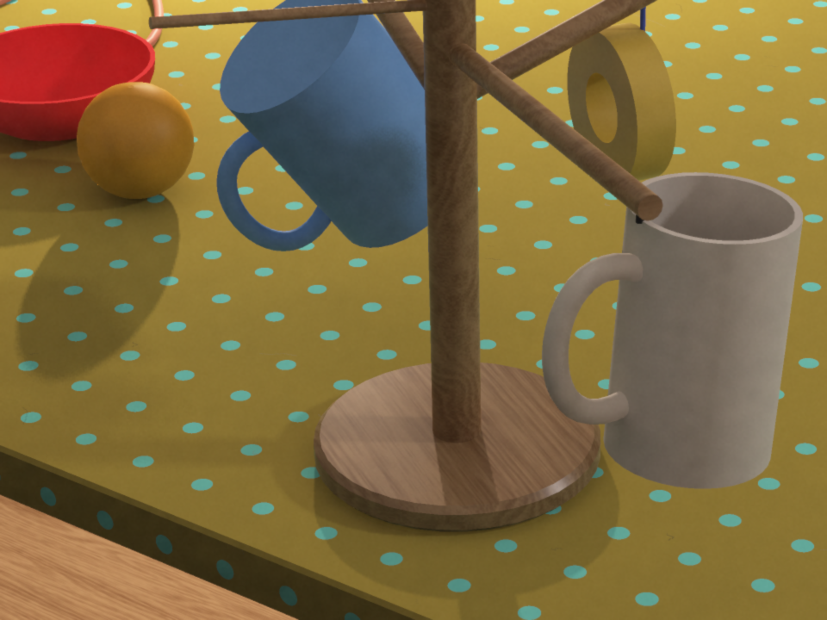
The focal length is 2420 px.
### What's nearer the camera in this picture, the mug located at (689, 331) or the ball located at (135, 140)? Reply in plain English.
Depth-wise, of the mug located at (689, 331) and the ball located at (135, 140), the nearer is the mug.

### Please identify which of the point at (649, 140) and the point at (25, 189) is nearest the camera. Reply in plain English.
Comparing how far the point at (649, 140) and the point at (25, 189) are from the camera, the nearer is the point at (649, 140).

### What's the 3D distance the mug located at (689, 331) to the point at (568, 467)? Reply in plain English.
From the mug located at (689, 331) to the point at (568, 467) it is 0.22 m.

